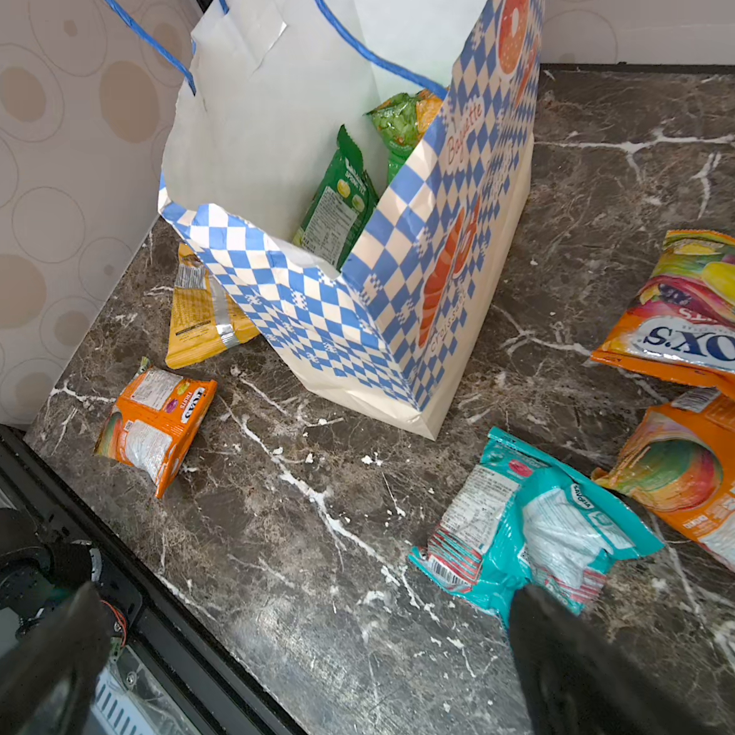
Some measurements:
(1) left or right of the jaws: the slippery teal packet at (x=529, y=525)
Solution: right
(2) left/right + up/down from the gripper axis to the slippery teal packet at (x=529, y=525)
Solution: 167 mm right and 152 mm down
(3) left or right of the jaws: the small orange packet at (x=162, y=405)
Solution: left
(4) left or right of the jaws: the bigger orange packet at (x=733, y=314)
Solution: right
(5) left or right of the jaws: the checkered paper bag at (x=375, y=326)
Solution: right
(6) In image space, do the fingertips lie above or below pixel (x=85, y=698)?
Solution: above
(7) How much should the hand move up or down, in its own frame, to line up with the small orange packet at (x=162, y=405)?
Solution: 169 mm down
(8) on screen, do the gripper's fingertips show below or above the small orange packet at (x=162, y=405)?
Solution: below
